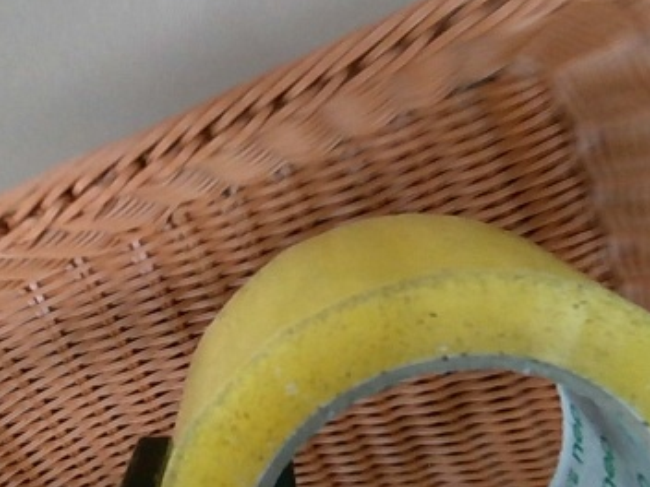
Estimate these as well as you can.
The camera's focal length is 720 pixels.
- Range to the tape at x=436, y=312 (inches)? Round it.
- About 5 in.
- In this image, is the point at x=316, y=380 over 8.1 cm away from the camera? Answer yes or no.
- Yes.
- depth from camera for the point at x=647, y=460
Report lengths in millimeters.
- About 129 mm.
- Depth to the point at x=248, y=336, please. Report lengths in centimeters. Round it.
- About 13 cm.
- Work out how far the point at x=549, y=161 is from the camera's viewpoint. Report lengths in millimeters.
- About 252 mm.
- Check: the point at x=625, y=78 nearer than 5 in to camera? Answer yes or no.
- No.
